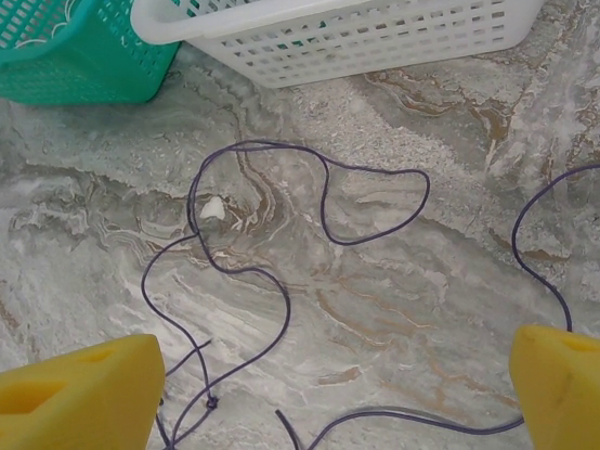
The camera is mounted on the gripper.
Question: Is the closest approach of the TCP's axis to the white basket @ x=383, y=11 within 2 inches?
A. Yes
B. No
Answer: B. No

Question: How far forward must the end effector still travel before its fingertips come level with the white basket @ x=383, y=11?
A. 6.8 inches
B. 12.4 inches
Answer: A. 6.8 inches

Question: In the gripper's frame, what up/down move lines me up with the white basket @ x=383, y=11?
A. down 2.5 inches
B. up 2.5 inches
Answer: B. up 2.5 inches

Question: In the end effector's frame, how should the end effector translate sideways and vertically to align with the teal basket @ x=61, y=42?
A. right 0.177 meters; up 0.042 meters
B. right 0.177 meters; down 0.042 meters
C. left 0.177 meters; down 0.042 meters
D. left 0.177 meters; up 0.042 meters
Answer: D. left 0.177 meters; up 0.042 meters

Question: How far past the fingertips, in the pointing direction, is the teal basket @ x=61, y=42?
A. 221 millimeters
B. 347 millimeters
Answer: A. 221 millimeters

